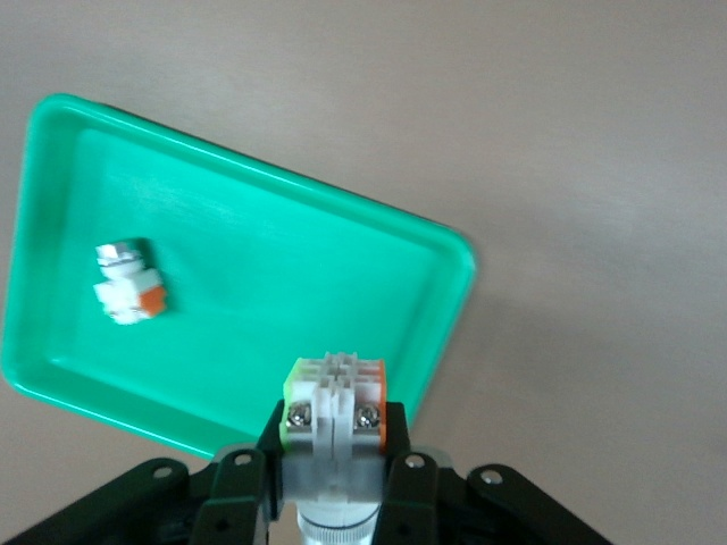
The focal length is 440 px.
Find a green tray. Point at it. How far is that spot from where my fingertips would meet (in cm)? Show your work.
Where the fingertips would meet: at (339, 443), depth ≈ 16.4 cm
Green tray: at (281, 266), depth ≈ 35.0 cm
Forward = object depth - fingertip depth = 35.0 - 16.4 = 18.6 cm
Right of the fingertips ≈ -5.8 cm
Down from the fingertips ≈ -7.1 cm
Total distance = √(forward² + right² + down²) = √(18.6² + (-5.8)² + (-7.1)²) = 20.7 cm
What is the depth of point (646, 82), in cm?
30.2
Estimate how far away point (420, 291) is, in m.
0.348
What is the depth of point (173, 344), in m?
0.376
